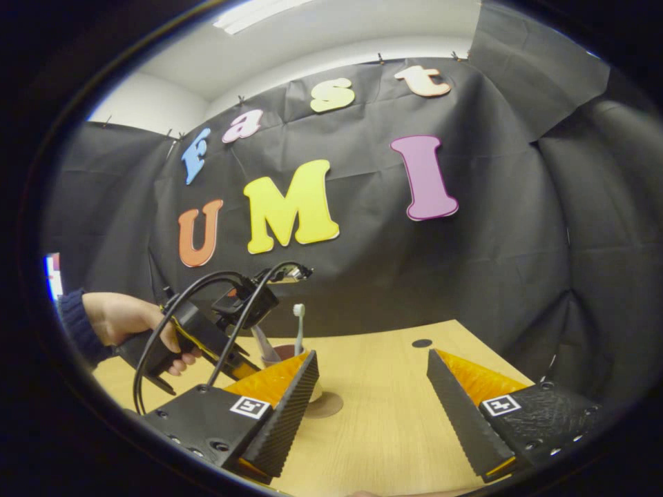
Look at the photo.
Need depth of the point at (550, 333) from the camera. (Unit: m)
~0.420m
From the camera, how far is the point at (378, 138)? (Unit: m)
~0.679m
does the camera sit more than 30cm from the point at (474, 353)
yes
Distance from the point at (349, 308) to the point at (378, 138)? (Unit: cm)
~67.0cm
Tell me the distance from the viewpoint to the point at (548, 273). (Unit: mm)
~442mm
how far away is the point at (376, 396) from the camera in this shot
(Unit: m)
~0.309m
